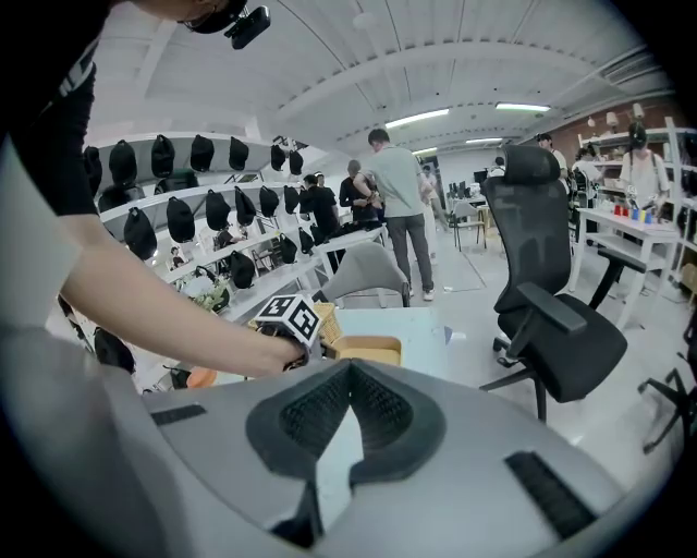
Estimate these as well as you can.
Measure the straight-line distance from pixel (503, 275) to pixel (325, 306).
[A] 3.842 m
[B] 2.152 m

[B] 2.152 m

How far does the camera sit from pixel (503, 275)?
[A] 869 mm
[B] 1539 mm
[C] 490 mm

[B] 1539 mm

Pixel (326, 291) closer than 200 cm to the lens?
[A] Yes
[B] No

[A] Yes

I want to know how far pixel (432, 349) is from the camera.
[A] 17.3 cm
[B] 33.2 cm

[B] 33.2 cm

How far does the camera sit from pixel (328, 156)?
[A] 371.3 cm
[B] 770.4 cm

[A] 371.3 cm

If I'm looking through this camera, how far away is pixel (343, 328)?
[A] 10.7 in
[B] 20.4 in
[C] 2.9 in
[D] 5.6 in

[B] 20.4 in

